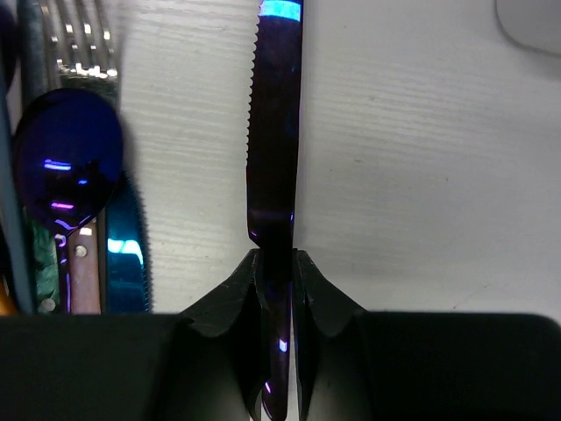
<question>What's the camera's distance to the spot at column 152, row 170?</question>
<answer>14.4 centimetres</answer>
<question>Could you estimate how far the spot at column 374, row 282 is from the camera?</question>
<answer>16.3 centimetres</answer>
<question>How far off is the dark blue knife at column 273, row 132 from whoever took this picture?</question>
<answer>13.4 centimetres</answer>
<question>Depth comparison between the blue spoon at column 66, row 158 and the spot at column 166, row 285: which is farther?</question>
<answer>The spot at column 166, row 285</answer>
<question>Tell me which of the silver fork at column 82, row 39 and the spot at column 126, row 258 is more distant from the lens.</question>
<answer>The spot at column 126, row 258</answer>
<question>Figure out whether the spot at column 492, row 213 or the spot at column 376, row 26 is nearer the camera.</question>
<answer>The spot at column 376, row 26</answer>
<question>Less than 23 centimetres between the lens and the spot at column 280, row 146?</question>
<answer>Yes</answer>
